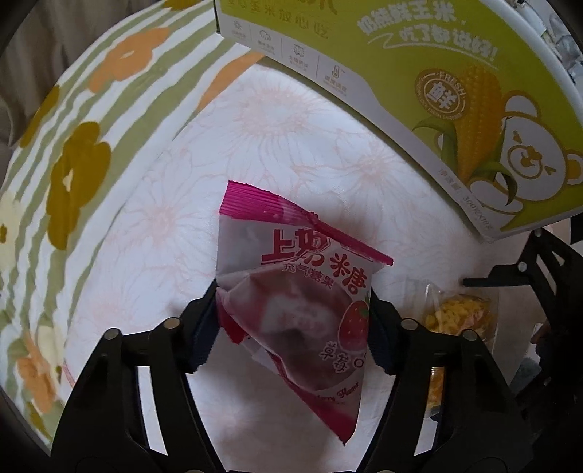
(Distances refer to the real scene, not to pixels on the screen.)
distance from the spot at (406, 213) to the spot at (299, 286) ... 10 centimeters
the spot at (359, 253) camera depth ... 10 centimeters
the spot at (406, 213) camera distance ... 14 centimeters
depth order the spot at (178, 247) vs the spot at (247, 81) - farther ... the spot at (247, 81)
